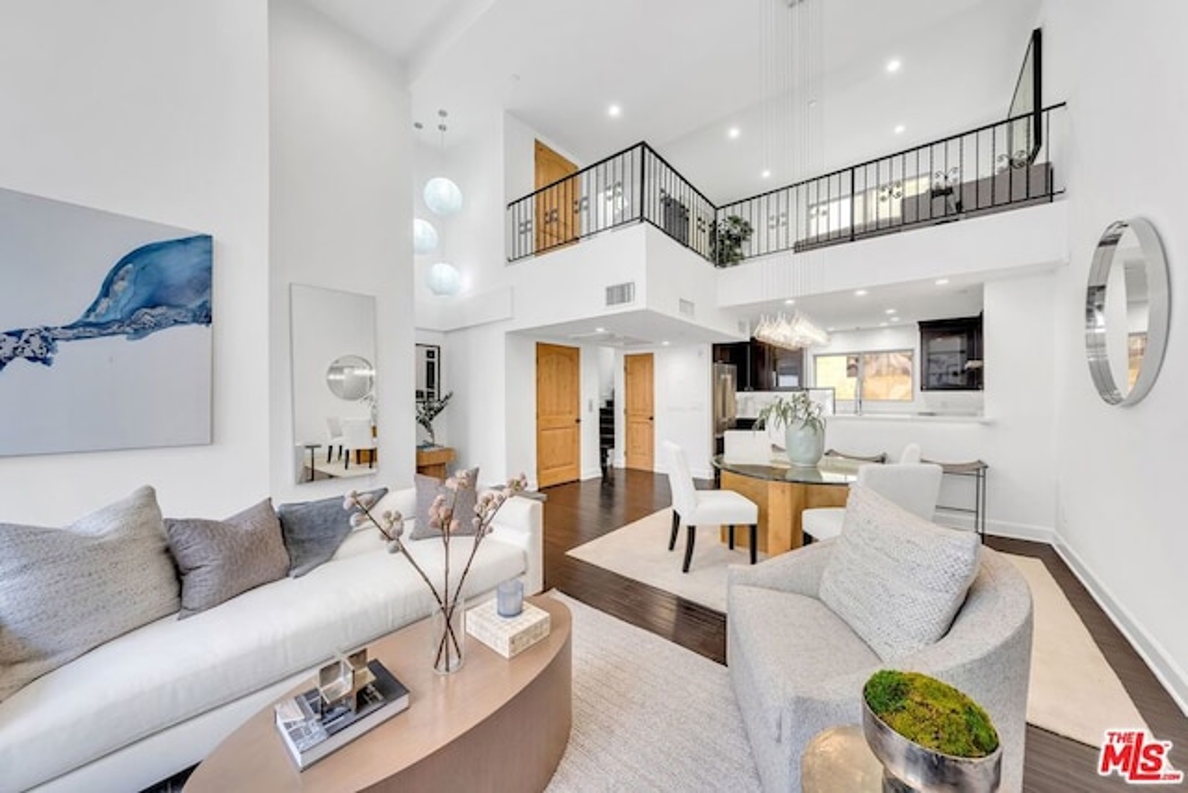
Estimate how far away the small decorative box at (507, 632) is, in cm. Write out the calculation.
Endpoints: (464, 629), (550, 629)
Actual size ≈ 32.2 cm
Apparent size = 550 - 464 = 86 px
Focal length ≈ 430 px
Depth = focal length × actual size / apparent size = 430 × 32.2 / 86 = 161.0 cm
